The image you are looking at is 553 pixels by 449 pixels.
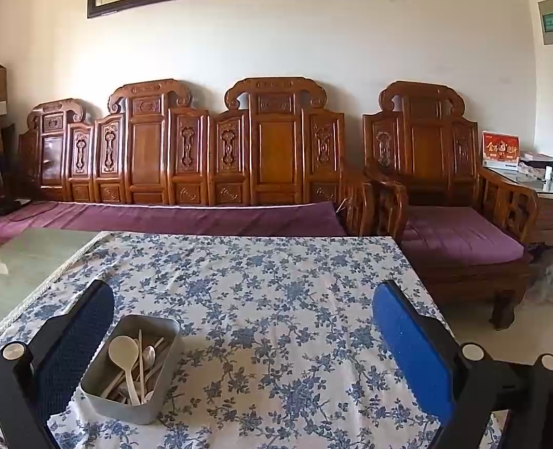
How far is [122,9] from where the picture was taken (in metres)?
1.40

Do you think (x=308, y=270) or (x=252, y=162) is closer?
(x=308, y=270)

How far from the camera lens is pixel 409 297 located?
27.89 inches

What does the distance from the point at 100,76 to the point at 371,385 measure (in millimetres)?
1995

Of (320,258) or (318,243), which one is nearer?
(320,258)

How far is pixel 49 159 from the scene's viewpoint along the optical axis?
166.7 cm

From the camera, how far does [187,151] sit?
5.321ft

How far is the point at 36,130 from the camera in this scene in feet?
5.35

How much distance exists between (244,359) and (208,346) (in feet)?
0.25

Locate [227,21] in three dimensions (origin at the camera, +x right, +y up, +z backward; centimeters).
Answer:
(-24.1, 108.3, -145.1)

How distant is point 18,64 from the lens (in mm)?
1497

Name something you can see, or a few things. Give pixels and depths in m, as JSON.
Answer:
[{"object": "tin", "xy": [131, 367], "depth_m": 0.472}]

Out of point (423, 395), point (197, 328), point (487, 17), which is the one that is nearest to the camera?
point (423, 395)

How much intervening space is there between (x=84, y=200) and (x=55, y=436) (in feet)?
5.50

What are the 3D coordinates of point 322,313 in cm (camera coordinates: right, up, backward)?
(10.1, -19.3, -67.1)

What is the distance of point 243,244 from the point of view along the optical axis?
3.184 feet

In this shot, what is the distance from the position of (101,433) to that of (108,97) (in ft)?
5.97

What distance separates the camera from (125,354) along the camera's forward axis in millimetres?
486
